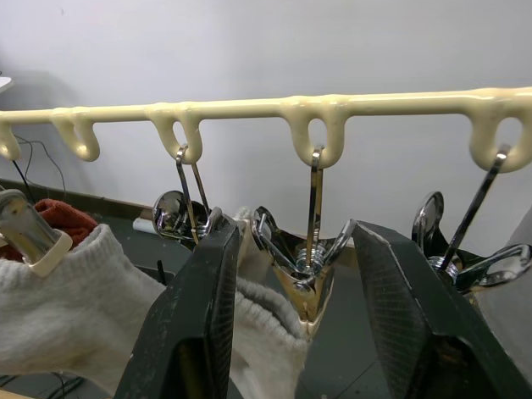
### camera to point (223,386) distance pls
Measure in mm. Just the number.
72

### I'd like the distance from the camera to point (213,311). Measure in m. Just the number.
0.065

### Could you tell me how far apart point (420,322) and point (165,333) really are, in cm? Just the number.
4.8

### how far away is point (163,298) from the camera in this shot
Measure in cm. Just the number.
7.1

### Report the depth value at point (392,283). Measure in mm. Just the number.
74

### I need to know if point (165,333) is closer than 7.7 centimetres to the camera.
yep

